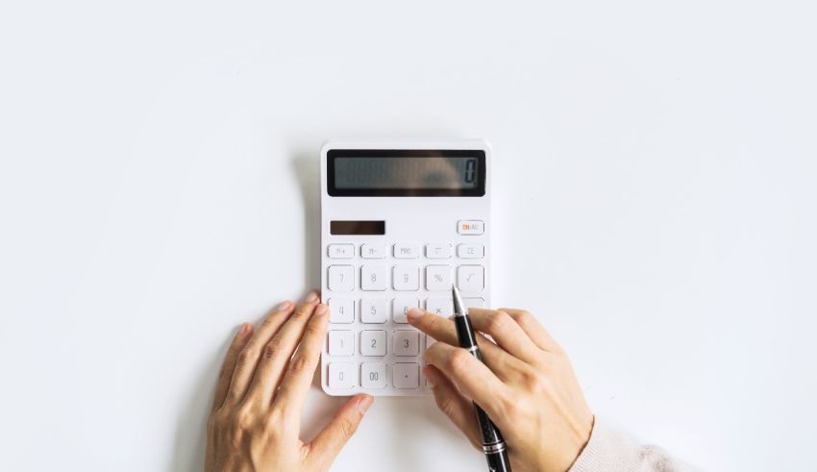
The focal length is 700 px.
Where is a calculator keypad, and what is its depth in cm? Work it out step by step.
Position in the image: (389, 301)
Opposite edges: (326, 380), (472, 220)
Span in pixels = sqrt((472 - 326)**2 + (380 - 220)**2) = 217 px
Real span ~ 15.6 cm
Depth = focal length * real span / span in pixels = 700 * 15.6 / 217 = 50.3 cm
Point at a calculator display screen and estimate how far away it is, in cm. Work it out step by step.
Position in the image: (406, 172)
Opposite edges: (329, 172), (484, 174)
Span in pixels = sqrt((484 - 329)**2 + (174 - 172)**2) = 155 px
Real span ~ 11.1 cm
Depth = focal length * real span / span in pixels = 700 * 11.1 / 155 = 50.1 cm
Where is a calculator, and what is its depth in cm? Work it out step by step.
Position in the image: (398, 253)
Opposite edges: (361, 391), (427, 141)
Span in pixels = sqrt((427 - 361)**2 + (391 - 141)**2) = 259 px
Real span ~ 18.5 cm
Depth = focal length * real span / span in pixels = 700 * 18.5 / 259 = 50.0 cm
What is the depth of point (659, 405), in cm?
52.1
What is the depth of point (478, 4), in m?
0.513
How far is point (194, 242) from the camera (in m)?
0.517
